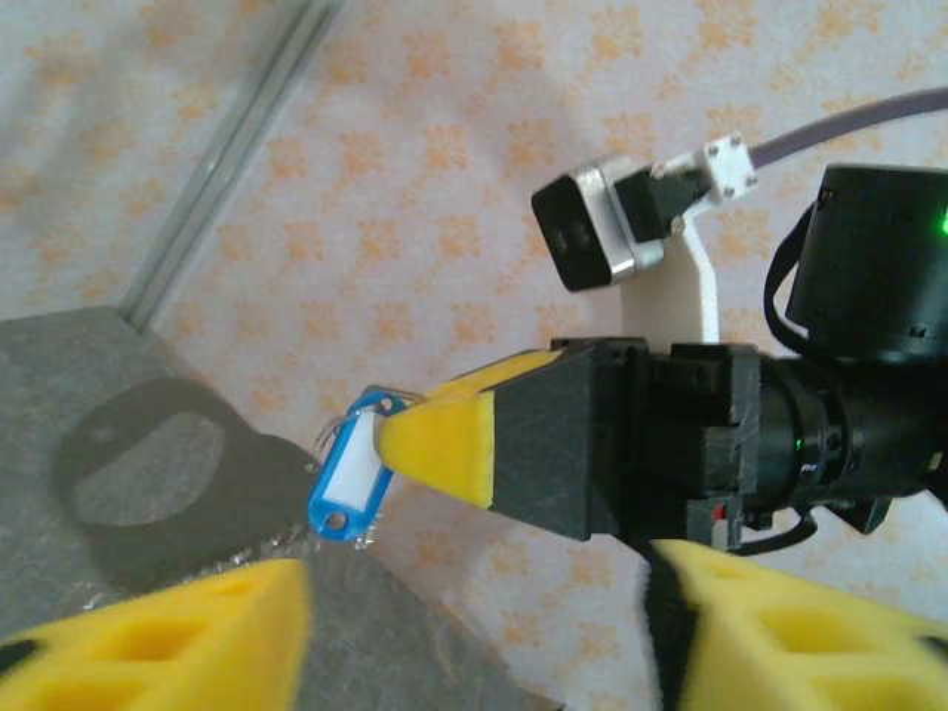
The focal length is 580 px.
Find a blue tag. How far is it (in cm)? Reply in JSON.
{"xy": [350, 489], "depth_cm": 17.8}
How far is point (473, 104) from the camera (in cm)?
59.2
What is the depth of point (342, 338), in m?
0.690
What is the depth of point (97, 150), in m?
0.538
